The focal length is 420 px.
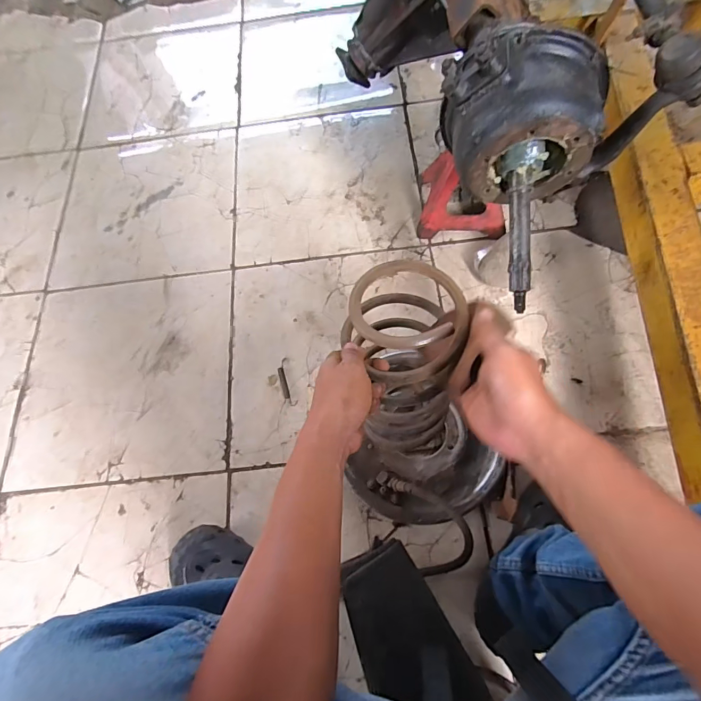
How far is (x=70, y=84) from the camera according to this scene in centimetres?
110.7

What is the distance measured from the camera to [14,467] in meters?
0.75

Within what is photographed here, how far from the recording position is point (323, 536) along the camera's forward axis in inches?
12.57

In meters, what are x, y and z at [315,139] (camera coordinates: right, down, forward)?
(-0.081, -0.485, 0.970)

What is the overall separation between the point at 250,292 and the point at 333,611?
2.166 feet

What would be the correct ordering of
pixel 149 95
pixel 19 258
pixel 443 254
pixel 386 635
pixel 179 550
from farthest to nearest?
pixel 149 95 > pixel 19 258 > pixel 443 254 > pixel 179 550 > pixel 386 635

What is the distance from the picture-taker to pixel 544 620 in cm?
47.3

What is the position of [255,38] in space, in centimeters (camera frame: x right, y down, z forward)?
(-25.3, -82.7, 111.8)

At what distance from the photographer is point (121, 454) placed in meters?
0.75

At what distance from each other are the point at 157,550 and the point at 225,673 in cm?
50.3

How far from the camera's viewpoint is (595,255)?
81.3 centimetres

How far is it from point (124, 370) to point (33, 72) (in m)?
0.94

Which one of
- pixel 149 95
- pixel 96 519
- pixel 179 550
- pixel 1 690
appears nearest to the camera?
pixel 1 690

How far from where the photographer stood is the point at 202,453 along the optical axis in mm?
725

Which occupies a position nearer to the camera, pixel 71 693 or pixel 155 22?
pixel 71 693

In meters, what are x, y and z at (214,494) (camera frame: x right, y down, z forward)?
(-0.226, 0.240, 0.701)

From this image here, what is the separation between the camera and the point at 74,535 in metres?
0.69

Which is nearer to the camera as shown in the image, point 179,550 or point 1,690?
point 1,690

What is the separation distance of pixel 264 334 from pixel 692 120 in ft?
3.33

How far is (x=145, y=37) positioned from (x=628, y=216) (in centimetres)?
129.3

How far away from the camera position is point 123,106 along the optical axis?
107.1cm

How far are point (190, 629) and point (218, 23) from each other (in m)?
1.41
